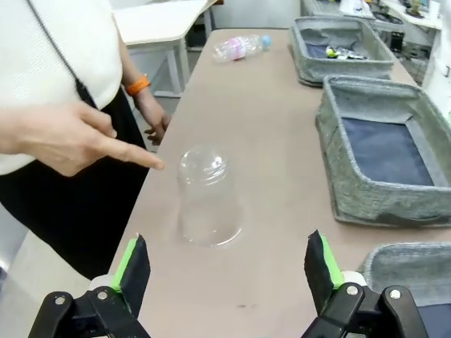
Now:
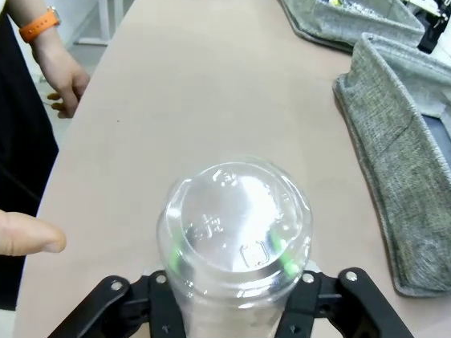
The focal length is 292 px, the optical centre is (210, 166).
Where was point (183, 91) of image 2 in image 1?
[222, 123]
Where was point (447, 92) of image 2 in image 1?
[411, 103]
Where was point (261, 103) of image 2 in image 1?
[265, 127]
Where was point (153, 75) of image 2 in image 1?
[206, 116]
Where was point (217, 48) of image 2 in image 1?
[244, 98]
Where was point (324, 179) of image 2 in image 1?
[296, 163]
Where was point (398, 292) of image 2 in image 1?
[336, 219]
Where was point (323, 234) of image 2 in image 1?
[290, 188]
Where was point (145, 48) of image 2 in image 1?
[201, 101]
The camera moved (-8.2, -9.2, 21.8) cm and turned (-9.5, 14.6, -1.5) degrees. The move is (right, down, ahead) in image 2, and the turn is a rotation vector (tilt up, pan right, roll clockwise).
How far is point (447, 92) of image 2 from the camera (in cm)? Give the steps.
In image 1: (411, 103)
Lens distortion: too large to triangulate
Estimated depth ≈ 32.8 cm
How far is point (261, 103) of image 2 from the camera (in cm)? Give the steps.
In image 1: (265, 127)
Lens distortion: small
Without the rotation = (265, 127) rotated by (9.5, -14.6, 1.5) degrees = (192, 77)
Shift in x = 192 - 261 = -69 px
Pixels from centre = 192 - 210 = -18 px
Depth = (focal length × move right - pixels from centre × move ahead) / shift = (292 × (-8.2) - (-18) × 21.8) / (-69) = (-2394.4 - (-392.4)) / (-69) = -2002 / (-69) = 29.0 cm
